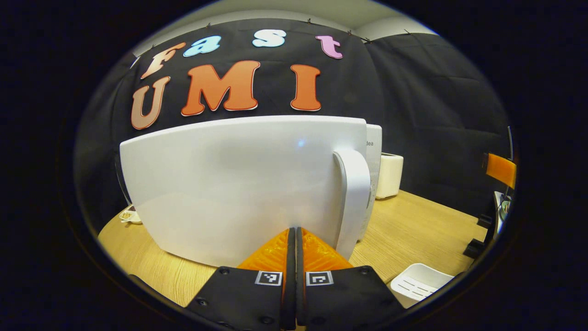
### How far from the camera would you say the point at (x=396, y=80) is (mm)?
677 millimeters

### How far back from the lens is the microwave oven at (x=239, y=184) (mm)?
128 millimeters

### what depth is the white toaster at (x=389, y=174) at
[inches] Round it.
16 inches

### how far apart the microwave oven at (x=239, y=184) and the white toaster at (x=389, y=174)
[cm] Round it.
45 centimeters

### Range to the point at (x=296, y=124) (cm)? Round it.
12 centimeters

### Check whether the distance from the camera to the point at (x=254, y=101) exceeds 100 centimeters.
No

